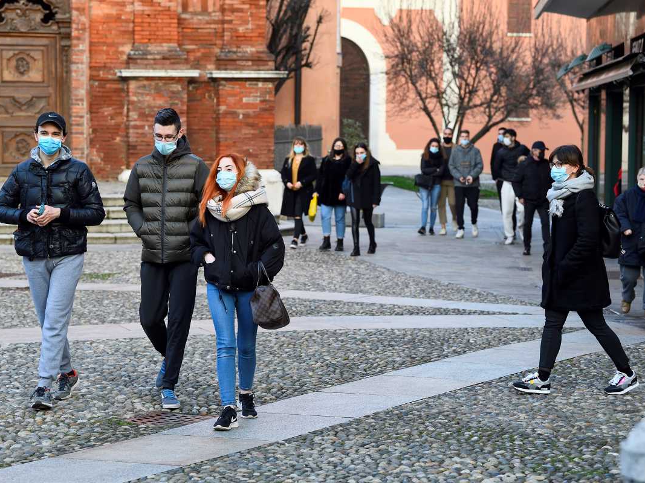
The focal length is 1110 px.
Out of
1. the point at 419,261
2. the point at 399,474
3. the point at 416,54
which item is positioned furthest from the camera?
the point at 416,54

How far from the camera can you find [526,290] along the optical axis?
1260cm

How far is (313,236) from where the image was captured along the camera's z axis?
1853cm

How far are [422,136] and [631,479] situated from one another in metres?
47.3

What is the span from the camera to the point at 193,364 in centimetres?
805

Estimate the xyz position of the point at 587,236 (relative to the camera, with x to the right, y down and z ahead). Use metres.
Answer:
(1.66, -0.03, 6.93)

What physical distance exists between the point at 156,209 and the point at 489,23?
112ft

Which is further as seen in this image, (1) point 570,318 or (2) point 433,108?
(2) point 433,108

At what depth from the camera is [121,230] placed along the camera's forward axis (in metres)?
17.6

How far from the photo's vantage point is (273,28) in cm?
3201

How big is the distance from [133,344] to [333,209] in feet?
27.6

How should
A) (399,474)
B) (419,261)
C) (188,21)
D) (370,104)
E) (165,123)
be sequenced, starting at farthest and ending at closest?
(370,104) > (188,21) > (419,261) > (165,123) > (399,474)

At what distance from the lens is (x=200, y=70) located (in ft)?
66.2

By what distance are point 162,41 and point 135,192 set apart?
533 inches

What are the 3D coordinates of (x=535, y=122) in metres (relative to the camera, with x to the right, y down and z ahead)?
(9.53, -5.33, 49.37)

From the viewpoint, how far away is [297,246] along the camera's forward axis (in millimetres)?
16691

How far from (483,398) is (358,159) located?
9.08 m

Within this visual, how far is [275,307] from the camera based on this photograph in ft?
19.6

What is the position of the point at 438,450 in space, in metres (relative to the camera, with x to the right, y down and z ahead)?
(0.60, 1.08, 5.72)

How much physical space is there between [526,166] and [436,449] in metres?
10.6

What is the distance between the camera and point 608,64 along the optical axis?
660 inches

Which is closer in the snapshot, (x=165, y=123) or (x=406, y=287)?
(x=165, y=123)

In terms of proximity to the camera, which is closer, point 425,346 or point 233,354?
point 233,354
